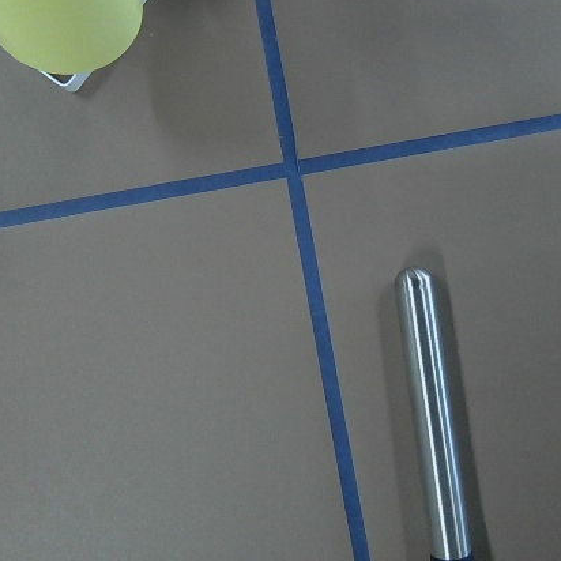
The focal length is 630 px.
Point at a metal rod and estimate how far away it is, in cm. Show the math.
Location: (414, 285)
Edge pixels: (414, 416), (449, 412)
Apparent size = sqrt((449 - 414)**2 + (416 - 412)**2) = 35 px
Real size ~ 2.1 cm
Depth = focal length * real size / apparent size = 630 * 2.1 / 35 = 37.8 cm
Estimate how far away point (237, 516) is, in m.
0.394
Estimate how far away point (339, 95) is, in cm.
40.2
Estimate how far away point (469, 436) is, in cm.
39.7
